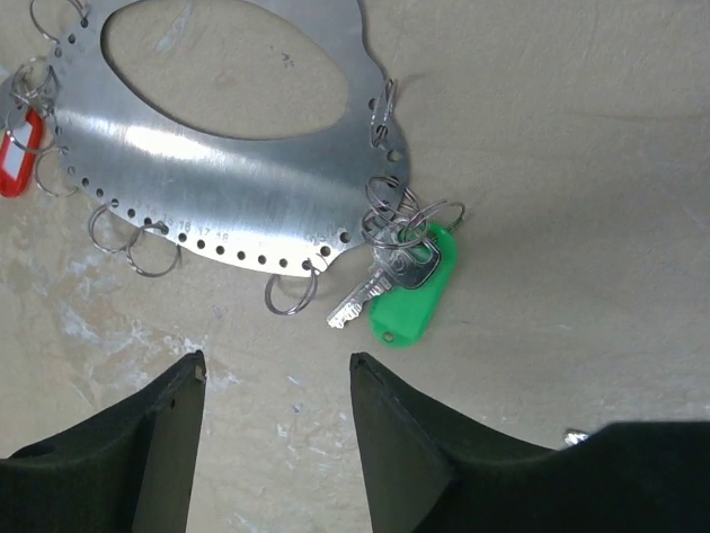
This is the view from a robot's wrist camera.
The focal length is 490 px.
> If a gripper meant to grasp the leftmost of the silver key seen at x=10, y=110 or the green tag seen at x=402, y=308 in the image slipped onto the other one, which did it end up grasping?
The green tag.
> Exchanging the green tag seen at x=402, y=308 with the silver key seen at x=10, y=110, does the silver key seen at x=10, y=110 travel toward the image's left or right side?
Right.
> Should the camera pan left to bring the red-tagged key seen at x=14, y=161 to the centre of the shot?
Yes.
